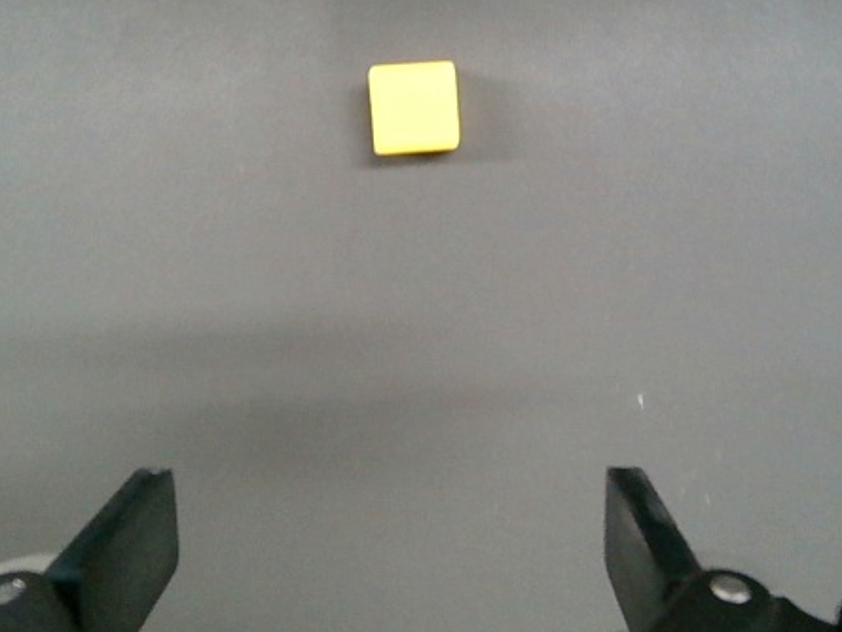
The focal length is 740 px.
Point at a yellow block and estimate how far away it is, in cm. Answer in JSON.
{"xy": [412, 97], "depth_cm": 42.1}
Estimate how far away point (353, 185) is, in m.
0.482
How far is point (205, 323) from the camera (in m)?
0.499
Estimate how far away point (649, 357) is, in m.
0.485
